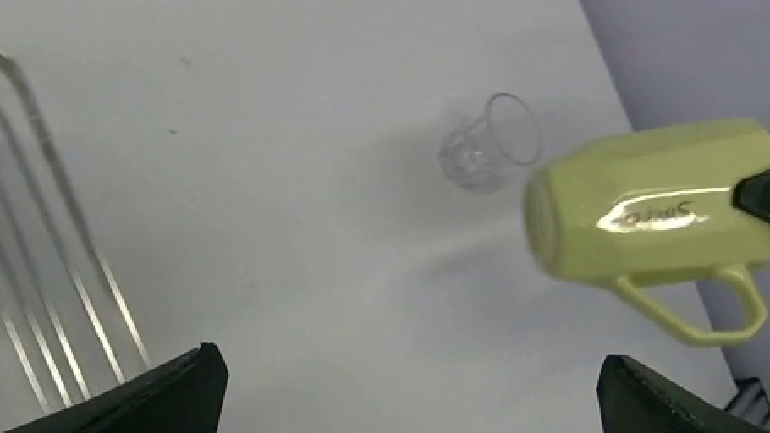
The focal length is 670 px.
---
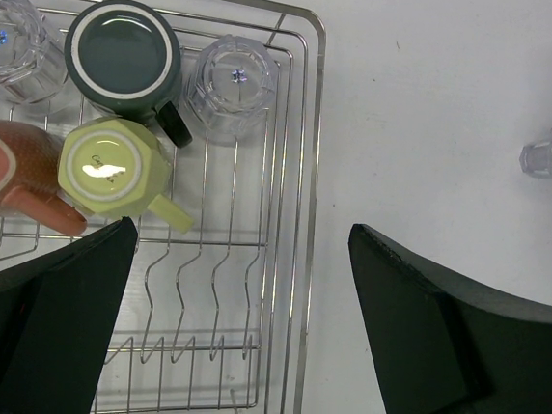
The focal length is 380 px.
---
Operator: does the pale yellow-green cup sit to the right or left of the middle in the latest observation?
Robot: left
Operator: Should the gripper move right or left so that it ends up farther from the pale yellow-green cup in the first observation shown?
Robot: left
